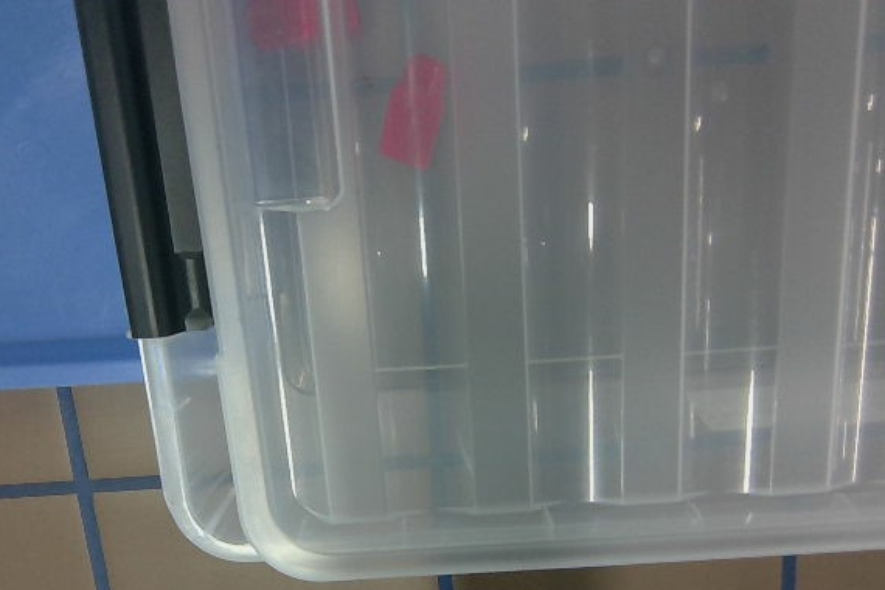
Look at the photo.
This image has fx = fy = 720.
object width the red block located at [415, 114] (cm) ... 2.0
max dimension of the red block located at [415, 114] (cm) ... 4.0
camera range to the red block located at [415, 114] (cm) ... 27.3
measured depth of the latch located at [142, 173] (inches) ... 10.3
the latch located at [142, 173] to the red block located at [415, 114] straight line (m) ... 0.103
